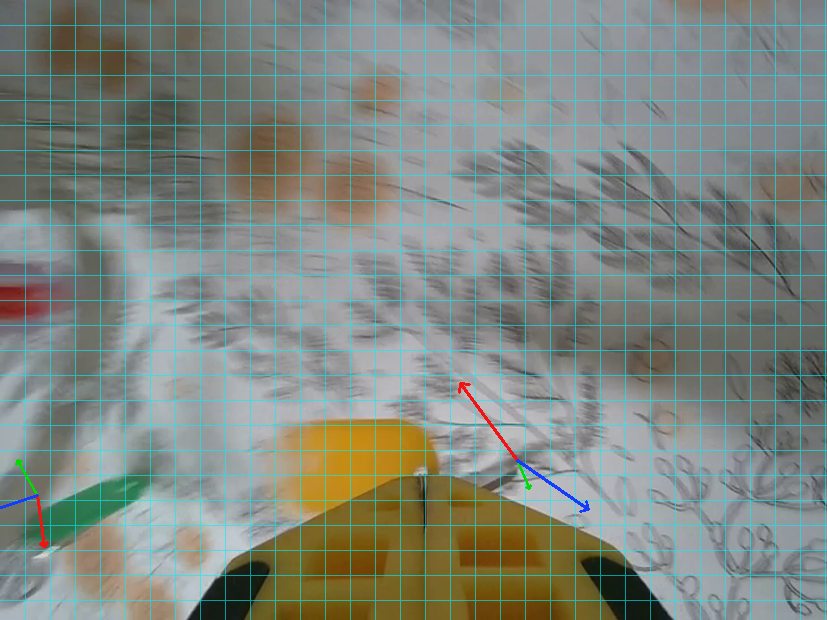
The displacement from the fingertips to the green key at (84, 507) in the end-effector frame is 5.3 in left, 3.4 in down and 3.1 in forward.
